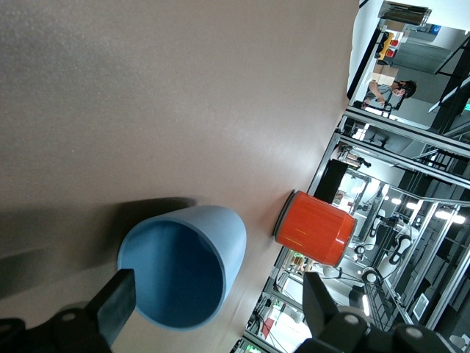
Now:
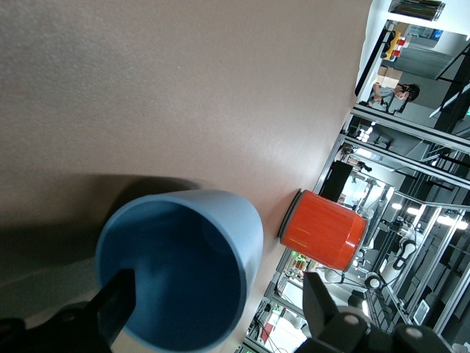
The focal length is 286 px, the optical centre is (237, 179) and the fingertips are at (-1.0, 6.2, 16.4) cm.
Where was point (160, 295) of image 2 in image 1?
[165, 289]
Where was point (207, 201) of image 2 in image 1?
[199, 219]
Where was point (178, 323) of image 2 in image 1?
[179, 310]
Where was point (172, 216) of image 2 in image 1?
[173, 231]
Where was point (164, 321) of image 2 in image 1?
[168, 308]
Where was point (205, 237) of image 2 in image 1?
[200, 242]
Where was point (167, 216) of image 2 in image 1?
[169, 231]
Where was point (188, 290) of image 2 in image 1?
[186, 286]
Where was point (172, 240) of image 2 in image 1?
[173, 246]
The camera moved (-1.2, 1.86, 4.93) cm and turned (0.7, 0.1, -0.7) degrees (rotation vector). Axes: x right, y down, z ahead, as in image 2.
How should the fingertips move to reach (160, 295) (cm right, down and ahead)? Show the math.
Match in image 1: (165, 289)
Lens distortion: small
Corrected for the turn = (165, 289) rotated by (-0.7, -0.1, 0.7) degrees = (163, 292)
Shift in x = 163 - 160 = 3 px, too small to triangulate
Depth ≈ 16.5 cm
Right of the camera = (x - centre x) * depth / focal length = (160 - 237) * 16.5 / 286 = -4.4 cm
Down from the camera = (y - centre y) * depth / focal length = (295 - 179) * 16.5 / 286 = 6.7 cm
Offset = (right, down, depth) - fingertips = (-4.4, 6.7, 16.5) - (-1.0, 6.2, 16.4) = (-3.4, 0.5, 0.1) cm
Between the fingers? maybe
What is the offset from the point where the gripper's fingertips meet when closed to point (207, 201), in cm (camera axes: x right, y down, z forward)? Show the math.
Match in image 1: (199, 219)
Lens distortion: small
Corrected for the turn = (199, 219) rotated by (-0.7, -0.1, 0.7) degrees = (198, 222)
Shift in y = 222 - 201 = 21 px
Pixels from centre = 222 - 179 = 43 px
Depth = (focal length * move down - pixels from centre * move ahead) / shift = (286 * 1.86 - 43 * 4.93) / 21 = (531.96 - 211.99) / 21 = 319.97 / 21 = 15.2 cm
Right of the camera = (x - centre x) * depth / focal length = (207 - 237) * 15.2 / 286 = -1.6 cm
Down from the camera = (y - centre y) * depth / focal length = (201 - 179) * 15.2 / 286 = 1.2 cm
Offset = (right, down, depth) - fingertips = (-1.6, 1.2, 15.2) - (-1.0, 6.2, 16.4) = (-0.6, -5.0, -1.2) cm
Between the fingers? no
